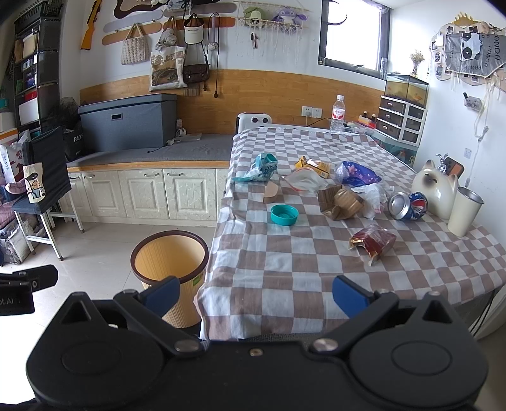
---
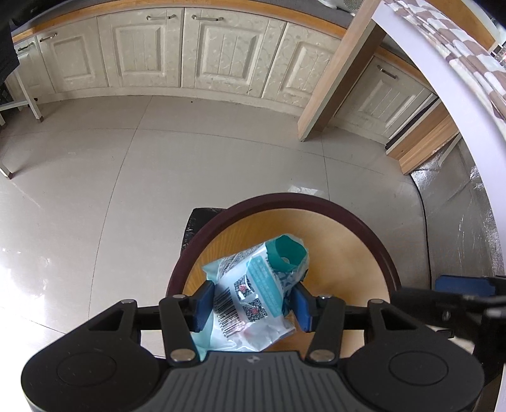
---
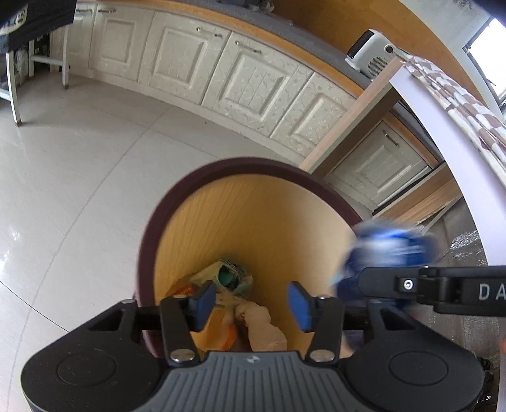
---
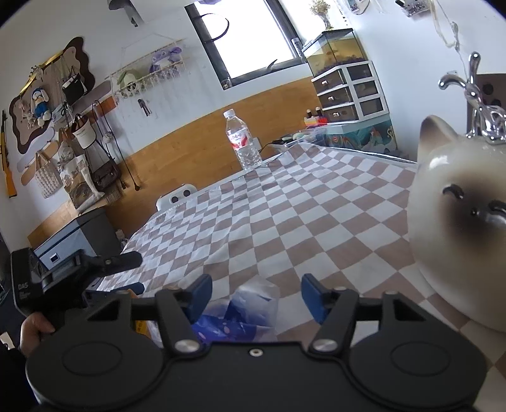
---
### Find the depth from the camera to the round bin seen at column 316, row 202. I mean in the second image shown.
23.9cm

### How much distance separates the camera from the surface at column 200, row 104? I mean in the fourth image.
134.4cm

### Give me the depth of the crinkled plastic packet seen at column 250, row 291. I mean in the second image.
12.9cm

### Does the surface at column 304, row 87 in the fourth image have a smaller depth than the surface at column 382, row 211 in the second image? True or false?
false

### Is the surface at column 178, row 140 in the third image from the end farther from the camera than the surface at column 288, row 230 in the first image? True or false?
true

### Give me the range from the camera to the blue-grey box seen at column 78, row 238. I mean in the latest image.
110.7cm

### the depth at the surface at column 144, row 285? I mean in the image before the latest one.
13.4cm

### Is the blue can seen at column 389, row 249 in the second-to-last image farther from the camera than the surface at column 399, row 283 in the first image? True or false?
false

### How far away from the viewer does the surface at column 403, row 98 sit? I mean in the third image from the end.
76.1cm

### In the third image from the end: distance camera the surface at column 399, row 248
88.5cm

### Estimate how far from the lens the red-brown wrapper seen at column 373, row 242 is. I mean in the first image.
33.5cm

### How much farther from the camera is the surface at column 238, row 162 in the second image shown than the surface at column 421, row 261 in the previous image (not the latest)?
71.9cm

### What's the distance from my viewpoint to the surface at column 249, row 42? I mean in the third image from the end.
63.9cm

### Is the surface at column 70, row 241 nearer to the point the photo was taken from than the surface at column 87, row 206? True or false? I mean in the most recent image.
true

